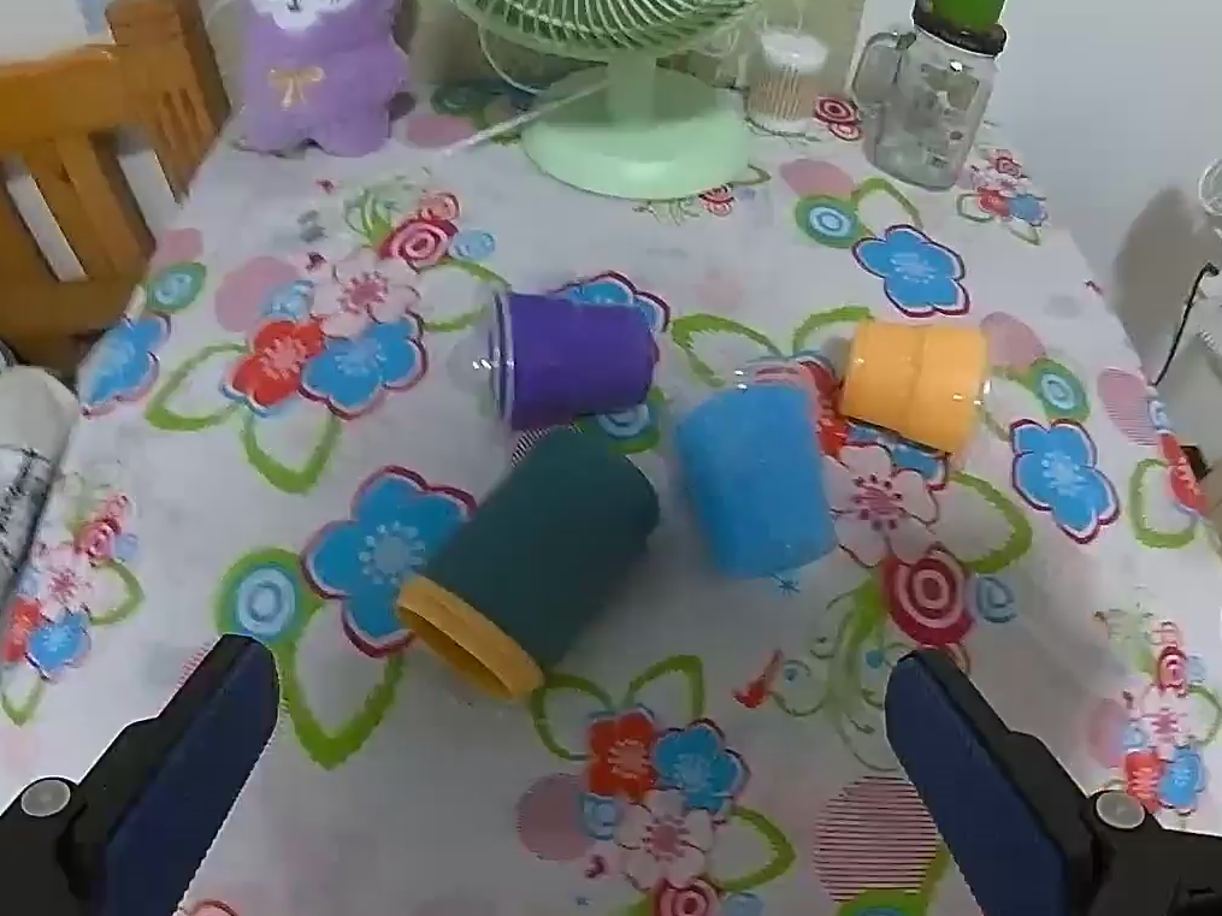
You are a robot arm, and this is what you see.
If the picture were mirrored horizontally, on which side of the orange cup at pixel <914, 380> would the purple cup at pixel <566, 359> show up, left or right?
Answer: right
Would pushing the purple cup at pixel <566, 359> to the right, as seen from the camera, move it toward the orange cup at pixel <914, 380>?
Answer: yes
